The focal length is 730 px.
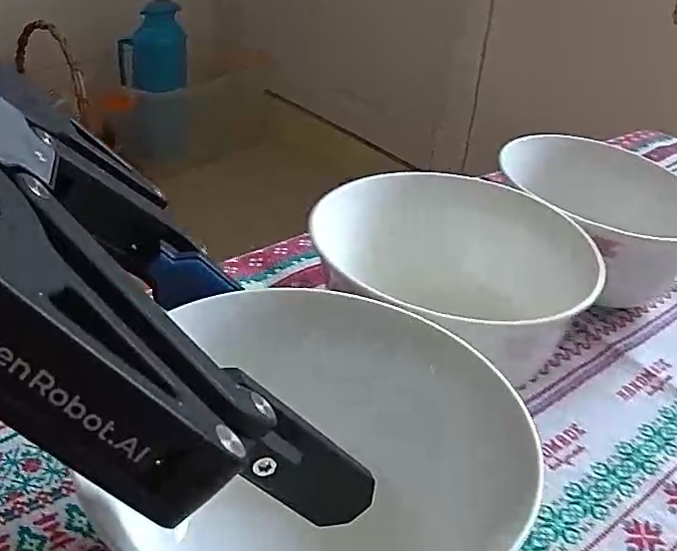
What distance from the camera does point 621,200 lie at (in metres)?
0.378

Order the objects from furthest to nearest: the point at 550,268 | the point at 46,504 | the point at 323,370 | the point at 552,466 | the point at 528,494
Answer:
the point at 550,268 > the point at 552,466 > the point at 46,504 > the point at 323,370 > the point at 528,494

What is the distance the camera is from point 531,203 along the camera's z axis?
309 millimetres

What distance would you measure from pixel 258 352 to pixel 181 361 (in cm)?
5.8

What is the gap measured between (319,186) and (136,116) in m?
0.425

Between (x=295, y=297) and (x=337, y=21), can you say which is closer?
(x=295, y=297)

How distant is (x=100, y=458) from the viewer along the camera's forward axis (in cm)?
10.0

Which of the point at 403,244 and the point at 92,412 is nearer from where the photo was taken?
the point at 92,412

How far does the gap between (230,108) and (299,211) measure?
1.157 ft

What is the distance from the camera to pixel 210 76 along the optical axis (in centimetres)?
170.7

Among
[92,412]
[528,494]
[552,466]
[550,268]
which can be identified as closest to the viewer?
[92,412]

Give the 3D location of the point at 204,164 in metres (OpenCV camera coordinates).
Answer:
(-0.303, -0.258, 1.675)

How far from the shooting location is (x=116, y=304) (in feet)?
0.380

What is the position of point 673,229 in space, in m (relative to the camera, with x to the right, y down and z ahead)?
(0.169, -0.028, 0.350)

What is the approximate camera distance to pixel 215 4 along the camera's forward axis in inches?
71.02

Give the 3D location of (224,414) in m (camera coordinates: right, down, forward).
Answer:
(-0.018, 0.022, 0.118)

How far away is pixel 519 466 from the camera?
14.4cm

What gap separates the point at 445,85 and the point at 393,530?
4.267 feet

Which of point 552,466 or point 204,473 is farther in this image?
point 552,466

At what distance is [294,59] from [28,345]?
168.5 centimetres

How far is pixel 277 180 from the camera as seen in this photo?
5.362 ft

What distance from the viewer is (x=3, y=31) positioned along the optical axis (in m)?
1.481

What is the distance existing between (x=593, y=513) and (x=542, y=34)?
1080 mm
